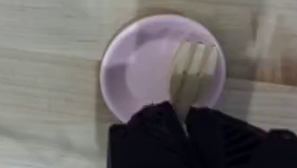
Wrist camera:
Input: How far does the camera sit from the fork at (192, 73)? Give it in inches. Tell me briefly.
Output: The range from the camera to the fork at (192, 73) is 8.2in.
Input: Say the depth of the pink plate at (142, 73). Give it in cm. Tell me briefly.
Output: The estimated depth of the pink plate at (142, 73) from the camera is 21.5cm.
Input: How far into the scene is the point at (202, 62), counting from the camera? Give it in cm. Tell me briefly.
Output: The range from the camera to the point at (202, 62) is 20.9cm.
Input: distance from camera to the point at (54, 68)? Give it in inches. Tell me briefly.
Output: From the viewpoint of this photo, the point at (54, 68) is 8.4in away.
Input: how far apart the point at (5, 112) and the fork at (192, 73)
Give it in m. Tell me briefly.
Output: Straight-line distance, the point at (5, 112) to the fork at (192, 73): 0.129m.
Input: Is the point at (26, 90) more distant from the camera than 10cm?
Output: Yes
